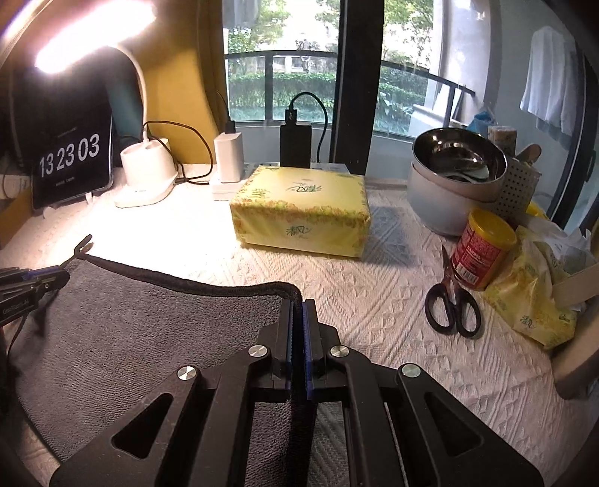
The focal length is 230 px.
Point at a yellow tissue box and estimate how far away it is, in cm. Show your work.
Position in the image: (303, 210)
Edges: (231, 199), (370, 219)
Apparent size = sqrt((370 - 231)**2 + (219 - 199)**2) = 140 px
True size ~ 11.9 cm
Depth = focal length * true size / apparent size = 230 * 11.9 / 140 = 19.6 cm
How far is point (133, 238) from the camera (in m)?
0.225
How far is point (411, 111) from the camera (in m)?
1.712
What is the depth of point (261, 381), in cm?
6.7
